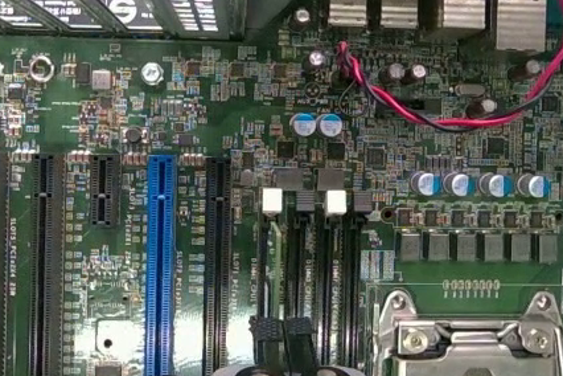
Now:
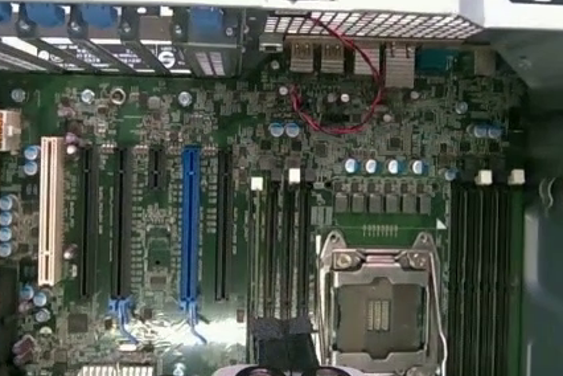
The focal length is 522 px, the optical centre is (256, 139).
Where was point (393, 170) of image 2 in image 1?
[496, 190]
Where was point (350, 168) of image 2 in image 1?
[427, 188]
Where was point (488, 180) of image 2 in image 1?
out of view
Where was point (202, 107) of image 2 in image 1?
[182, 88]
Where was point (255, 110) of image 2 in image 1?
[268, 93]
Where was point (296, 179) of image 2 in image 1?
[339, 207]
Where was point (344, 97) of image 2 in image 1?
[417, 69]
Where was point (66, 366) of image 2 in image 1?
out of view
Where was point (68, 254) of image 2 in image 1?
out of view
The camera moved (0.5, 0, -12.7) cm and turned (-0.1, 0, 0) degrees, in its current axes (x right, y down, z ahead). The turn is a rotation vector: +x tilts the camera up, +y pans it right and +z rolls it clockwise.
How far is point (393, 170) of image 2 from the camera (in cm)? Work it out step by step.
In image 1: (496, 190)
Lens distortion: small
With the camera's turn undone = (496, 190) rotated by (0.1, 0, 0) degrees = (496, 189)
Shift in x = 496 - 393 = 103 px
Pixels from centre = 496 - 256 = 240 px
Depth = (focal length * move right - pixels from centre * move ahead) / shift = (522 * 0.5 - 240 * (-12.7)) / 103 = (261 - (-3048)) / 103 = 3309 / 103 = 32.1 cm
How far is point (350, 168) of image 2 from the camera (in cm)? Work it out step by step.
In image 1: (427, 188)
Lens distortion: small
With the camera's turn undone = (427, 188) rotated by (0.1, 0, 0) degrees = (427, 187)
Shift in x = 427 - 350 = 77 px
Pixels from centre = 427 - 256 = 171 px
Depth = (focal length * move right - pixels from centre * move ahead) / shift = (522 * 0.5 - 171 * (-12.7)) / 77 = (261 - (-2171.7)) / 77 = 2432.7 / 77 = 31.6 cm
